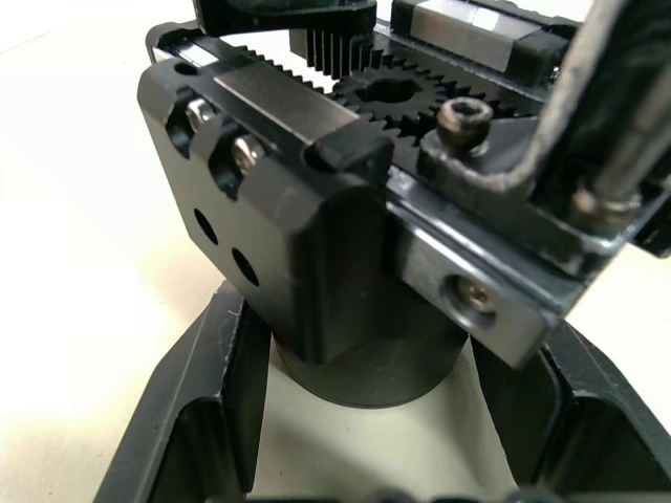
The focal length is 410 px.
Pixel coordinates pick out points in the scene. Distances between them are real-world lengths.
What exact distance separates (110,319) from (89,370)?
0.01m

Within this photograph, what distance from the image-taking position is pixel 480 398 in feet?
0.30

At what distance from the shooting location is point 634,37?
3.4 cm

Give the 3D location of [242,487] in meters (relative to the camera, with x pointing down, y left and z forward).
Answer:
(0.039, 0.015, 0.067)

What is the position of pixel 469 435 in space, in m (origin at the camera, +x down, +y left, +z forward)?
(0.039, -0.028, 0.086)

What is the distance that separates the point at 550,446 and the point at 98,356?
0.313ft

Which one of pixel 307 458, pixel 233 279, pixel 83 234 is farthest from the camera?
pixel 83 234

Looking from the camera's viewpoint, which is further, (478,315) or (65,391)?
(65,391)

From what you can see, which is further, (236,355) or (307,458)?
(307,458)

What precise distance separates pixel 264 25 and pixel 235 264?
42mm

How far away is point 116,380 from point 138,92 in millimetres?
65

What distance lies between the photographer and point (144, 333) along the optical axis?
3.93 inches

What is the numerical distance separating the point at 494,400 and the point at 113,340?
0.284 ft

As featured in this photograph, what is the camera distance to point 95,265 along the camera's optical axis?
11.3 cm

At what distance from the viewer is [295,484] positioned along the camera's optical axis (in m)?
0.08

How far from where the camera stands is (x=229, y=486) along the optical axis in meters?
0.07

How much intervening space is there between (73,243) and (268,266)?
94 millimetres

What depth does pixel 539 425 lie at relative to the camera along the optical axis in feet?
0.21

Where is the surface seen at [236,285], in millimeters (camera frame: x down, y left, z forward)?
(6, 15, 62)

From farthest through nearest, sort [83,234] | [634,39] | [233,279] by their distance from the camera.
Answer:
1. [83,234]
2. [233,279]
3. [634,39]

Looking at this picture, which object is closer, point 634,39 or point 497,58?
point 634,39

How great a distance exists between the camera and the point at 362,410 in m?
0.09

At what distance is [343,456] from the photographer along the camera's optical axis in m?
0.08
